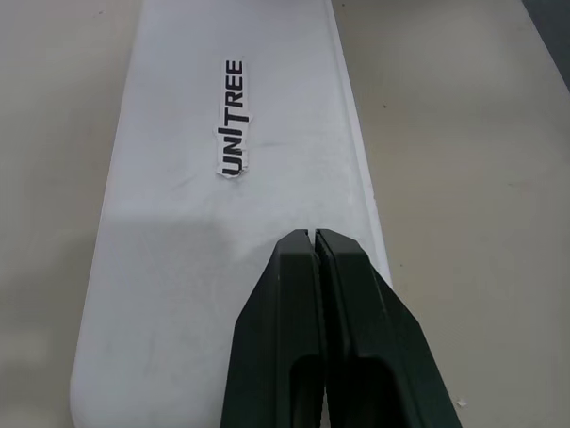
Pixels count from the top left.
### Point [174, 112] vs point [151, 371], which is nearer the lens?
Point [151, 371].

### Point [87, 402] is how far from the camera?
0.083 metres.

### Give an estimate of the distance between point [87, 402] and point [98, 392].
0.003 metres.

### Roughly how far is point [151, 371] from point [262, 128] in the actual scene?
0.074 metres.

